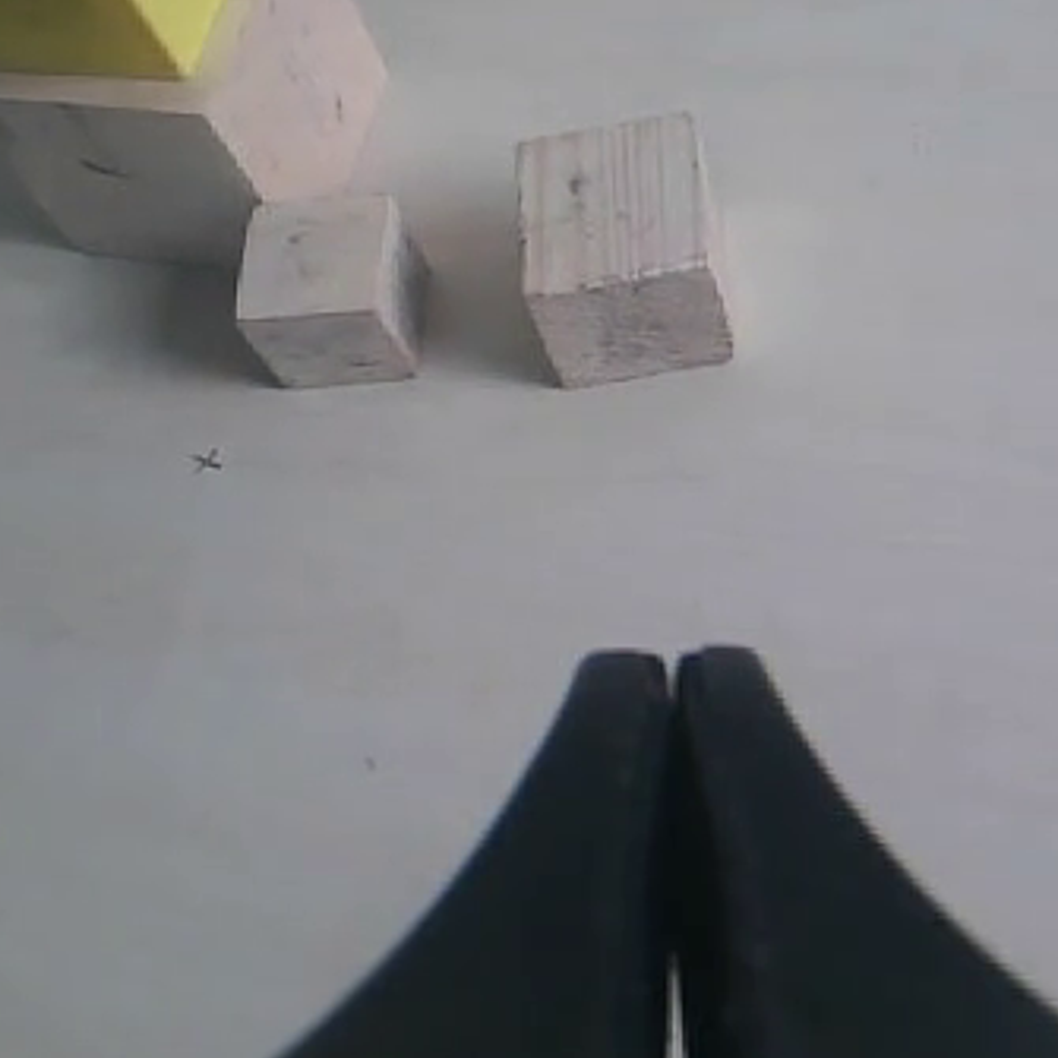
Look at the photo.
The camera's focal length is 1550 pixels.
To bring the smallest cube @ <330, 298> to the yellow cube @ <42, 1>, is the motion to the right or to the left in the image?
Left
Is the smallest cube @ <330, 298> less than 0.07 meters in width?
Yes
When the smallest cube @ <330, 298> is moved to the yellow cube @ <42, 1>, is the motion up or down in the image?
Up
